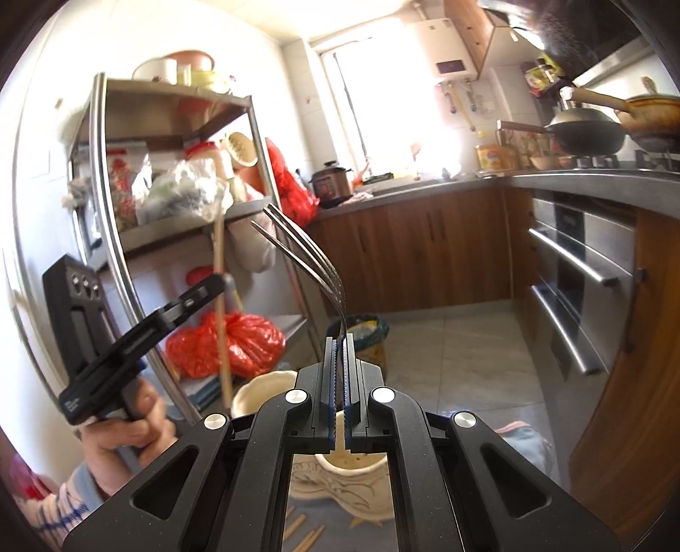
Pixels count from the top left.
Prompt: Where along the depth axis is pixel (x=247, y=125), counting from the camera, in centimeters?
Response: Pixel (x=247, y=125) sits about 115.5cm away.

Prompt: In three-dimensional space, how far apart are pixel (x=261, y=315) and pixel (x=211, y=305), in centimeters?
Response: Approximately 41.7cm.

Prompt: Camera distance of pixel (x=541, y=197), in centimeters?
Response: Depth: 62.4cm.

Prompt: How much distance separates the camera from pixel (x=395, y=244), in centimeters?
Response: That's 145.2cm.

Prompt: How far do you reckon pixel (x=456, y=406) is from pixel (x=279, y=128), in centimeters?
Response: Somewhere around 188.1cm.

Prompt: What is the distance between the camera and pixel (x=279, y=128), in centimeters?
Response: The camera is 152.9cm from pixel (x=279, y=128).

